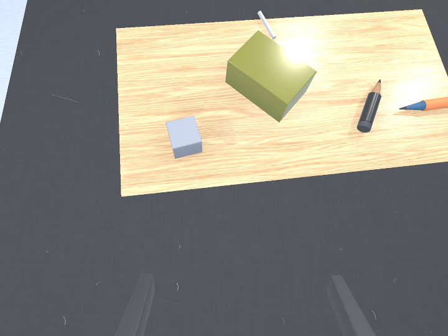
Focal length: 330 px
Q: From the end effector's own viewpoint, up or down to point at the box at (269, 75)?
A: Head up to aim at the box at (269, 75).
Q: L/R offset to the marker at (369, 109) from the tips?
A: Should be 0.197 m to the right.
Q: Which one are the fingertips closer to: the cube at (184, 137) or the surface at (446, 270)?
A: The cube at (184, 137) is nearest.
